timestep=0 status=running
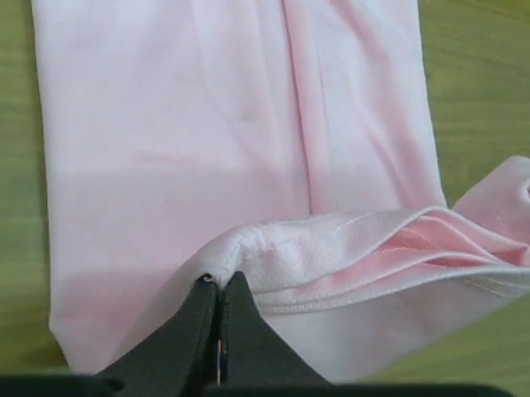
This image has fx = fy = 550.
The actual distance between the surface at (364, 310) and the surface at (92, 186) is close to 121mm.
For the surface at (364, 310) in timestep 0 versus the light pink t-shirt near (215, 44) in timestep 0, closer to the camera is the surface at (364, 310) in timestep 0.
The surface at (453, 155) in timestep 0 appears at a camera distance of 359mm.
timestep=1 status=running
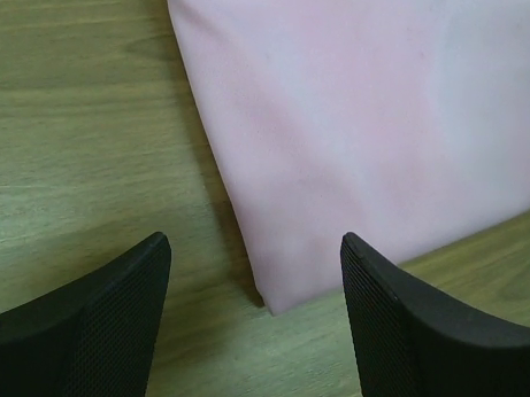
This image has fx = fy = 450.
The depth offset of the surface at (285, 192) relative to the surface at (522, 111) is -44mm.
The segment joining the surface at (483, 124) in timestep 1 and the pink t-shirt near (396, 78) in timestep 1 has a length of 52mm.
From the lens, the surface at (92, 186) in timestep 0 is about 226mm away.
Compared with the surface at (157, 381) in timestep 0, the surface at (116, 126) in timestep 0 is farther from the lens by 160mm.
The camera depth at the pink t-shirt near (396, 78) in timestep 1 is 203mm.
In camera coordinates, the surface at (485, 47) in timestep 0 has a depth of 395mm.
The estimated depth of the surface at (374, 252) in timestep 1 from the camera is 122mm.
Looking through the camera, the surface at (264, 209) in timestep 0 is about 271mm away.
